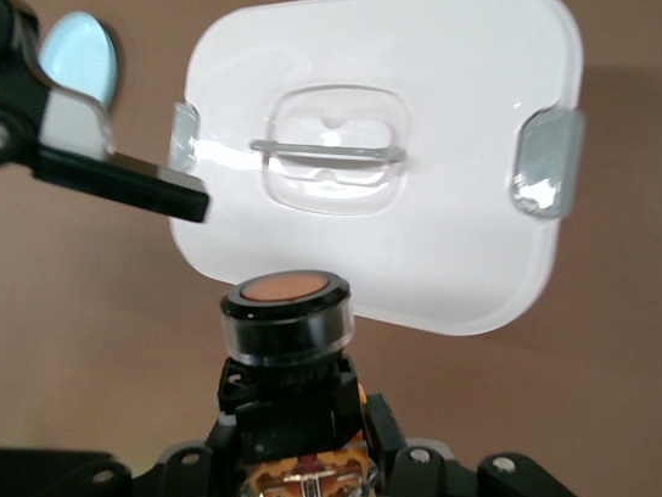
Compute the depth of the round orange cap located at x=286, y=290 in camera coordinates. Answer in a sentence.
The round orange cap located at x=286, y=290 sits 13.4 centimeters from the camera.
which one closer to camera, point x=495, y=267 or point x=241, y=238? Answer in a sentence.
In the depth comparison of point x=495, y=267 and point x=241, y=238, the closer one is point x=495, y=267.
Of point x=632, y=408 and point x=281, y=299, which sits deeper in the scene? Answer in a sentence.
Of point x=632, y=408 and point x=281, y=299, the more distant from the viewpoint is point x=632, y=408.
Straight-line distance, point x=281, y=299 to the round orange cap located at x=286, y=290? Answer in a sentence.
A string stretched from point x=281, y=299 to the round orange cap located at x=286, y=290 would measure 0.7 centimeters.
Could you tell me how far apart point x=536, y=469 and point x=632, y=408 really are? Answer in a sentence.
Taking depth into account, point x=536, y=469 and point x=632, y=408 are 35.7 centimeters apart.
